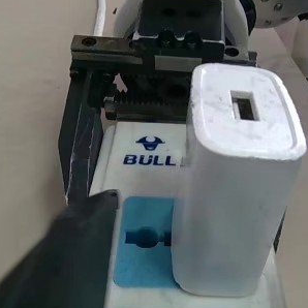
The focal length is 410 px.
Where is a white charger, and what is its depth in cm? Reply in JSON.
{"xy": [233, 193], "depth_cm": 8.9}
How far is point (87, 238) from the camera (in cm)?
8.4
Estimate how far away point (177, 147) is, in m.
0.155
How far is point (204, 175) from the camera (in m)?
0.088
